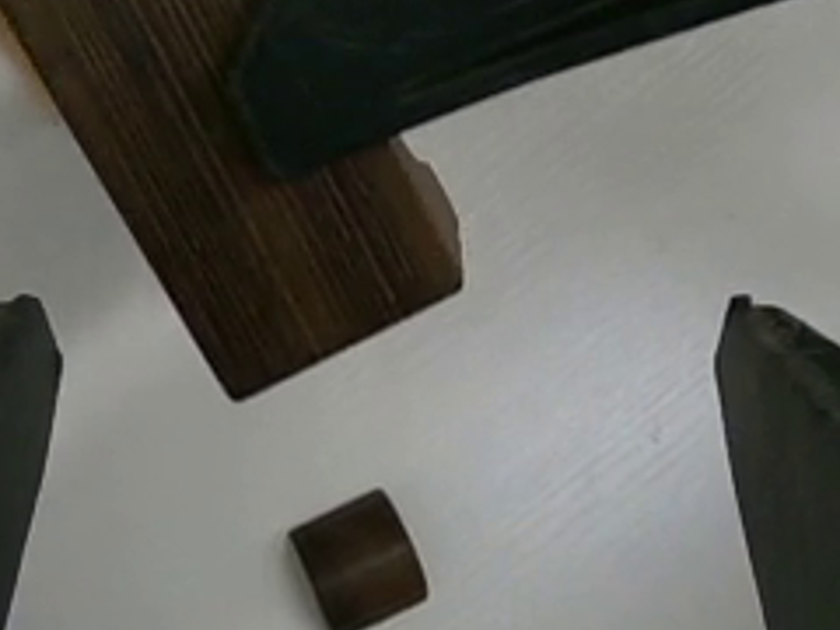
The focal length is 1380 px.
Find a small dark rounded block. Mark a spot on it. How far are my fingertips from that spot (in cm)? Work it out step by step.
Where the fingertips would meet: at (378, 330), depth ≈ 14.9 cm
Small dark rounded block: at (358, 565), depth ≈ 37.6 cm
Forward = object depth − fingertip depth = 37.6 − 14.9 = 22.7 cm
Right of the fingertips ≈ -1.6 cm
Down from the fingertips ≈ 9.3 cm
Straight-line distance = √(forward² + right² + down²) = √(22.7² + (-1.6)² + 9.3²) = 24.6 cm
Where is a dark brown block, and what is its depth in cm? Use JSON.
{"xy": [218, 103], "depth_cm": 14.6}
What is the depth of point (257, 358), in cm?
15.1
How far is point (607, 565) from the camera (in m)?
0.412
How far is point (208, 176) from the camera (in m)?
0.147
